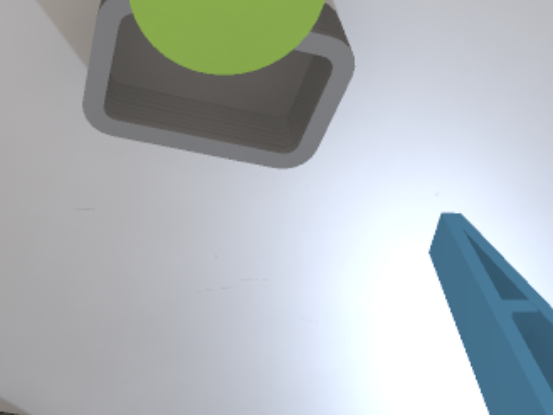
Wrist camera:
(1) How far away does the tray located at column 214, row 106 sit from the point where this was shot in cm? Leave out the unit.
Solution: 25.8
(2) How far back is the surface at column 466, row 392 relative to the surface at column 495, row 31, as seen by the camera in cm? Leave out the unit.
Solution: 18.2
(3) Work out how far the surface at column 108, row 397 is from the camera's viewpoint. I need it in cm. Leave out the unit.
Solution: 40.9
